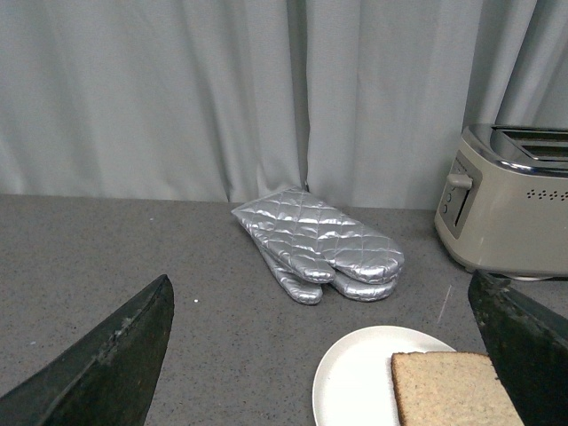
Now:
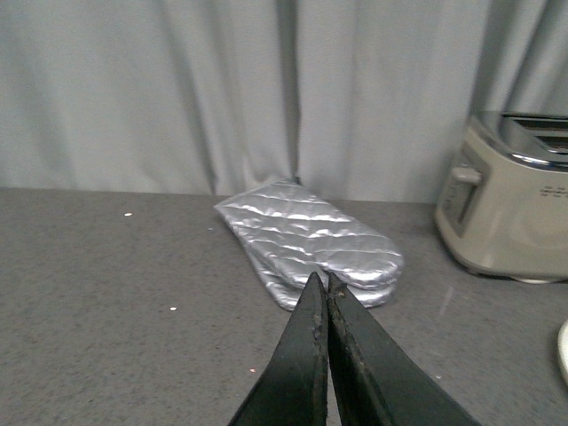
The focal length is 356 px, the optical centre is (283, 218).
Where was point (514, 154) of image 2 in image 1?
[502, 162]
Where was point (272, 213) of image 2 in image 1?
[284, 217]
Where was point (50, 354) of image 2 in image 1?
hidden
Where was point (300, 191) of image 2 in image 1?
[309, 197]
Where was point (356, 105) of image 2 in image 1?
[360, 119]
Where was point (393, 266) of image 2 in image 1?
[395, 263]
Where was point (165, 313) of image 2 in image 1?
[189, 305]
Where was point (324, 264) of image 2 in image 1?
[332, 262]
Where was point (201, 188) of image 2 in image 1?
[218, 196]
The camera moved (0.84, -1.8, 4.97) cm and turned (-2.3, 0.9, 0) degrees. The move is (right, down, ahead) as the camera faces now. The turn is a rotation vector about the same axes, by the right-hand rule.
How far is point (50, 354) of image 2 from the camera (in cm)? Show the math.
In image 1: hidden, so can't triangulate
Estimated depth ≈ 37.1 cm
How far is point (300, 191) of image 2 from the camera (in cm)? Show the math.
In image 1: (309, 197)
Lens distortion: small
Without the rotation = (309, 197) rotated by (2.3, -0.9, 0) degrees = (303, 183)
Parallax in y = 183 − 191 = -8 px, too small to triangulate
Estimated depth ≈ 59.0 cm
